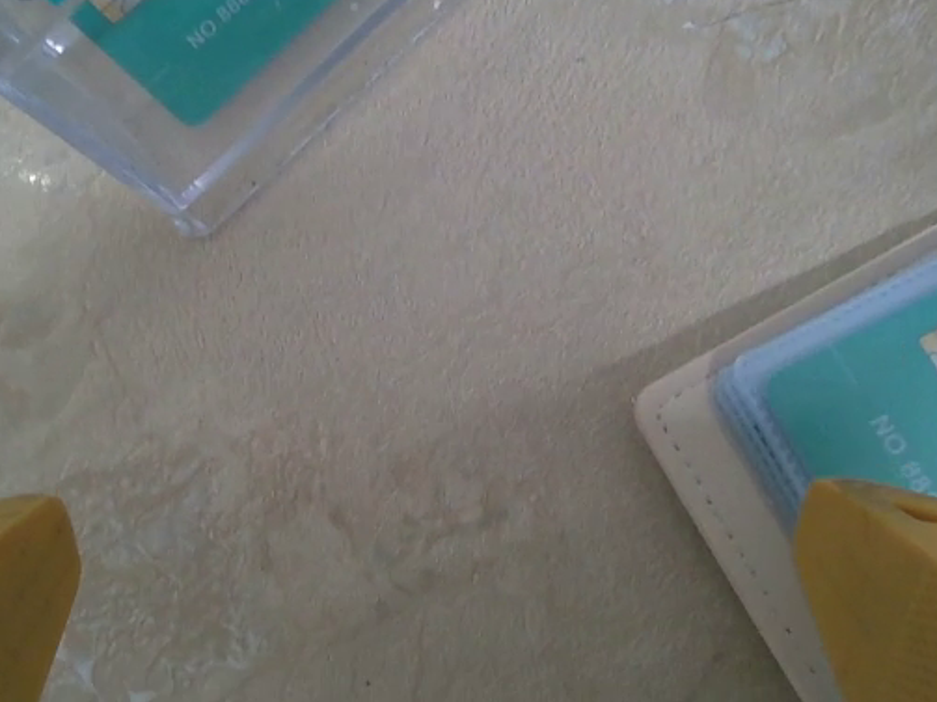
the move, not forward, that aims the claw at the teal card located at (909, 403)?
0.070 m right and 0.006 m up in the gripper's frame.
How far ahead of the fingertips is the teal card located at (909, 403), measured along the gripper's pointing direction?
It's 0.016 m.
